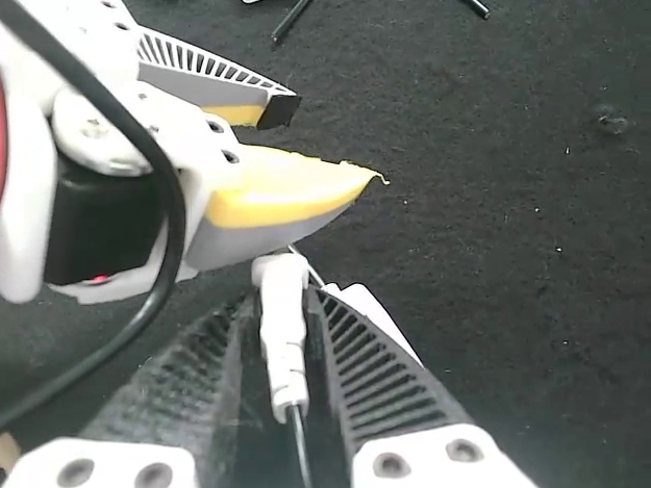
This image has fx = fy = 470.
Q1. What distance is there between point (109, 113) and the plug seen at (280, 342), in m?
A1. 0.063 m

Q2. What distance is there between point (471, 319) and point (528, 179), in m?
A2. 0.086 m

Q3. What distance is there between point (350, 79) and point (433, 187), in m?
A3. 0.083 m

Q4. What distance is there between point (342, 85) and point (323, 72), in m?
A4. 0.015 m

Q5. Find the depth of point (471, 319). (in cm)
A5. 20.8 cm

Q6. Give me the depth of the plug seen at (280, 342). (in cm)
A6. 11.3 cm

